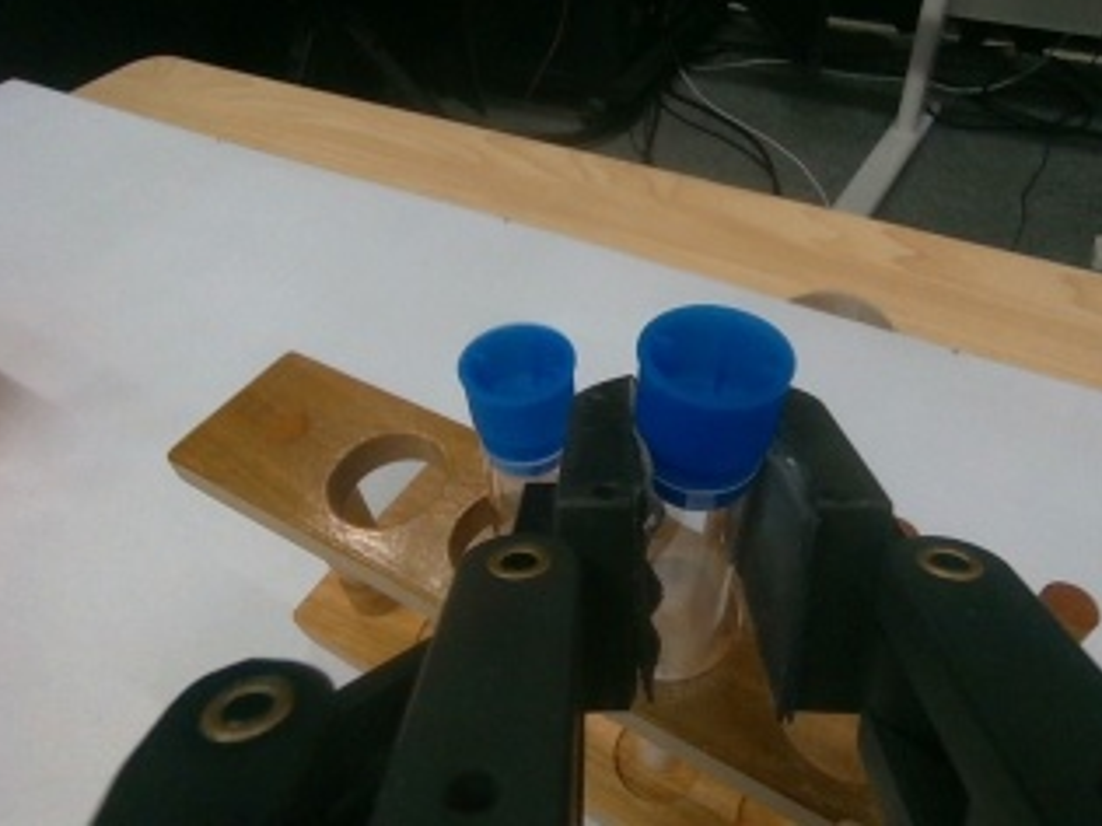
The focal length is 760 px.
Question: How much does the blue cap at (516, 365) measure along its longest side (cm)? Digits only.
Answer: 1.9

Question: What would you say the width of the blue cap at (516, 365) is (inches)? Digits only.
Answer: 0.5

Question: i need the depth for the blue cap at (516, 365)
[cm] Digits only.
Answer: 9.2

